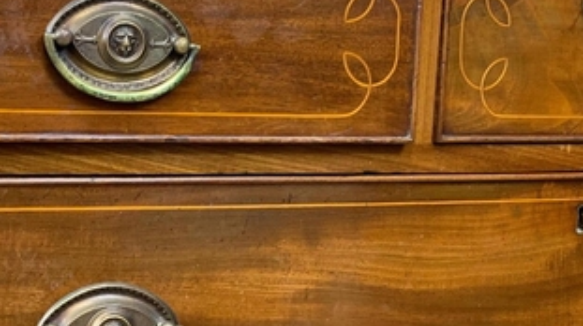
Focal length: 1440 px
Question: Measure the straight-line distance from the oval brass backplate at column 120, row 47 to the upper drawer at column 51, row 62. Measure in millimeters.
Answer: Approximately 43 mm.

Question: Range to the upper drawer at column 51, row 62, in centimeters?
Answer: I'd say 86.8 cm.

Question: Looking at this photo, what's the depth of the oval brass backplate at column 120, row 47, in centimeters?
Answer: Close to 86.9 cm.

